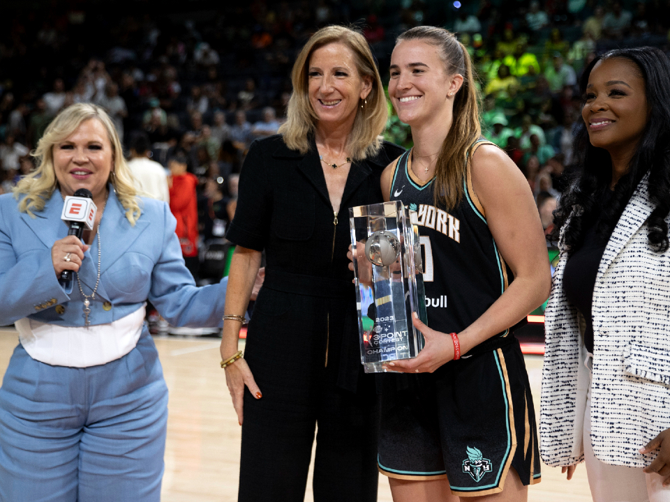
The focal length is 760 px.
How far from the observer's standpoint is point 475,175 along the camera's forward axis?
1795mm

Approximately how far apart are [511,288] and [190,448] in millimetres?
2888

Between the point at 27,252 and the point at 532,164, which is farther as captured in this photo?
the point at 532,164

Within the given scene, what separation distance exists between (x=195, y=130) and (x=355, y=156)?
10.8 m

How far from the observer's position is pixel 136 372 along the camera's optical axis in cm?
229

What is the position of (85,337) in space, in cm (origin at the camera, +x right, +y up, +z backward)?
(-73, -26, -224)

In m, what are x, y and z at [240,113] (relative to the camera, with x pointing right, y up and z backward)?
(-1.50, 2.19, -12.04)

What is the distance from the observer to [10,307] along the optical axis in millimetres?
2119

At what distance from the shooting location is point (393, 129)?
32.2 ft

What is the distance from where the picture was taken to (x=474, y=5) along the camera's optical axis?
1327 centimetres

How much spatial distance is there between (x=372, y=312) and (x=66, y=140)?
44.0 inches

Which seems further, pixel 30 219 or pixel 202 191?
pixel 202 191

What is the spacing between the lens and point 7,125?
14638mm

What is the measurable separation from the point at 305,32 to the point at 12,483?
13.3m

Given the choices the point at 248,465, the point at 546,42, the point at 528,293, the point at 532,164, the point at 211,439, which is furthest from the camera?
the point at 546,42

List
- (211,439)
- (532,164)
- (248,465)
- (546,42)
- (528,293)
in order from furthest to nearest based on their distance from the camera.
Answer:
(546,42) > (532,164) > (211,439) > (248,465) > (528,293)

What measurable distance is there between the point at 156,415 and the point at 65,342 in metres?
0.36

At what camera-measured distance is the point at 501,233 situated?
177cm

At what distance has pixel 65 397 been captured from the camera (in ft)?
7.15

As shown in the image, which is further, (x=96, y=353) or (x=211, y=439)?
(x=211, y=439)

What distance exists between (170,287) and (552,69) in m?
9.49

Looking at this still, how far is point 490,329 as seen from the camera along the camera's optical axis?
1.75 metres

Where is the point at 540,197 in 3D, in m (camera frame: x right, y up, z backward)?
(2.07, 0.54, -7.59)
